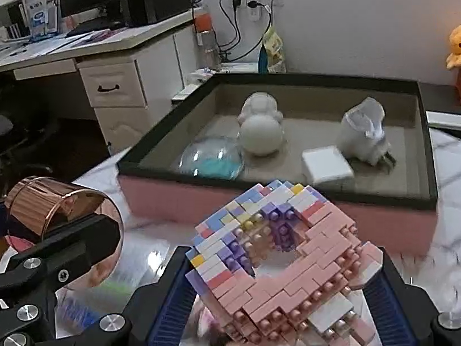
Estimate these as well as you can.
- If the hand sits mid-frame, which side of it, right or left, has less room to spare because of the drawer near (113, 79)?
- Left.
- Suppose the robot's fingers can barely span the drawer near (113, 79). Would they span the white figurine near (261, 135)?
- Yes.
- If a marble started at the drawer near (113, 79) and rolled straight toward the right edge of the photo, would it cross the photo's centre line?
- Yes.
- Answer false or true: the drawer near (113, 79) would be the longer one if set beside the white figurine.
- True.
